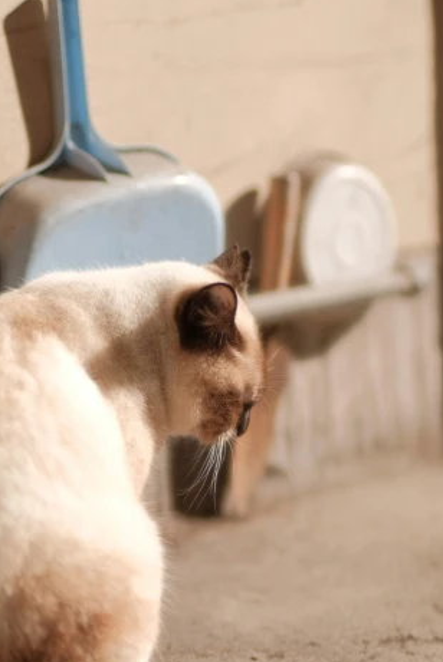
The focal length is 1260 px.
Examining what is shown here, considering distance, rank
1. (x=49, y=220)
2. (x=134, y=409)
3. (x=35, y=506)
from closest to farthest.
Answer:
(x=35, y=506)
(x=134, y=409)
(x=49, y=220)

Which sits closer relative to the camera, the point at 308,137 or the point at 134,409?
the point at 134,409

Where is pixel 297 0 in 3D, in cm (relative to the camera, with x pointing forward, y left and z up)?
(320, -19, 83)

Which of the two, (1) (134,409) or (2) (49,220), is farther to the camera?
(2) (49,220)

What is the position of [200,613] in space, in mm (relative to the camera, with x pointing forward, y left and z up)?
(2544, 43, -580)

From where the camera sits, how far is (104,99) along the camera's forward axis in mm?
2866

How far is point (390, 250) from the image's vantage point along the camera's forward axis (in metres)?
3.32

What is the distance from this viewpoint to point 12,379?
177 centimetres

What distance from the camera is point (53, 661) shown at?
1652mm

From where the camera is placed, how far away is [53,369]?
1.81 m

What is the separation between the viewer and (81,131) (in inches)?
106

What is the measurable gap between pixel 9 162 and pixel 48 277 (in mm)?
711

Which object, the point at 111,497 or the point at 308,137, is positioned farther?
the point at 308,137

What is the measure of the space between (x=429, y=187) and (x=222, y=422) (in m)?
1.67

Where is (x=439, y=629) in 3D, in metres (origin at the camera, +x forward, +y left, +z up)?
(2.41, -0.42, -0.58)

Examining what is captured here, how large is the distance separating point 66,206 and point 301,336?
0.98 m

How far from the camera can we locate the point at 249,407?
2129mm

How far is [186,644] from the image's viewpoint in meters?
2.38

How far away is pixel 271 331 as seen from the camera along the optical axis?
3243 mm

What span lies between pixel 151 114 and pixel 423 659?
4.61 feet

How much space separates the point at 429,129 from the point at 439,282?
429 millimetres

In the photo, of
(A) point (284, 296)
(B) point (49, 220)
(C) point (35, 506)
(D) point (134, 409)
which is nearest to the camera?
(C) point (35, 506)

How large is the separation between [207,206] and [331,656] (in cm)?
104
